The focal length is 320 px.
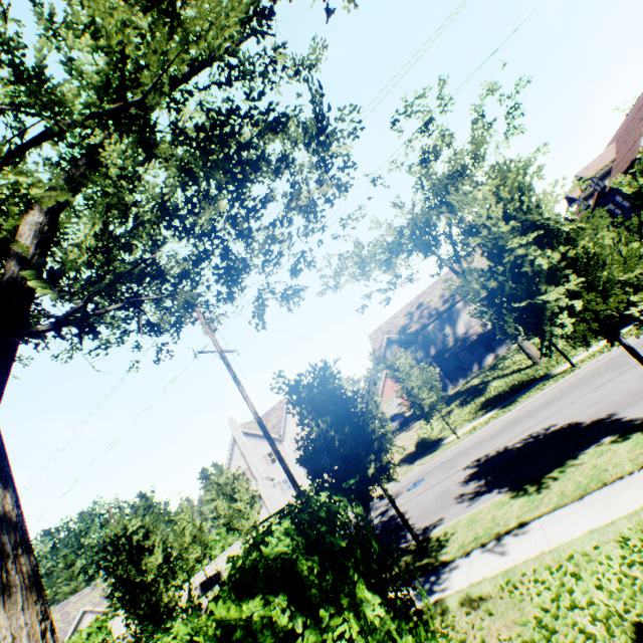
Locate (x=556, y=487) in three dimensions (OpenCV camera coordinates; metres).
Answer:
(5.56, 3.94, 7.62)

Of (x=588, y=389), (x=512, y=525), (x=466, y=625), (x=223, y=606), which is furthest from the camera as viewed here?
(x=588, y=389)

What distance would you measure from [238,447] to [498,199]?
41.7 metres

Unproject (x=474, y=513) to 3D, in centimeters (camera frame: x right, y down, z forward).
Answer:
(432, 542, 905)

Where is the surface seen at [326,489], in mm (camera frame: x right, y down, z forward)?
(103, 3852, 7359)

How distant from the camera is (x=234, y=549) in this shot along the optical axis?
38.9 m

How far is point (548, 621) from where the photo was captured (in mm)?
4777

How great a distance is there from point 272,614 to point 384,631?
234 cm

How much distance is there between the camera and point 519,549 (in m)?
6.48

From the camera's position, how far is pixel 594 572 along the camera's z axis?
501cm

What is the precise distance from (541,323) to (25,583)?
353 inches

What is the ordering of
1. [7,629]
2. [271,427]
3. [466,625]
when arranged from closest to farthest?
[7,629] < [466,625] < [271,427]

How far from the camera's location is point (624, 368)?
1213 centimetres

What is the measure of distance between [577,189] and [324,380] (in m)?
44.4

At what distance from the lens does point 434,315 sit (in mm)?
35781

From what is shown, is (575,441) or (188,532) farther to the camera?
(188,532)

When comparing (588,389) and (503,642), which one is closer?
(503,642)

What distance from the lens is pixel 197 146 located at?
3.35 m

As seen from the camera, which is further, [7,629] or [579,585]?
[579,585]

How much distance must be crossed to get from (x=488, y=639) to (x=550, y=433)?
795cm

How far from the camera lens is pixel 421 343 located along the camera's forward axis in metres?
36.1

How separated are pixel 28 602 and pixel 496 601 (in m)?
6.99

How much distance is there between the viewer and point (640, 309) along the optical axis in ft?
22.8
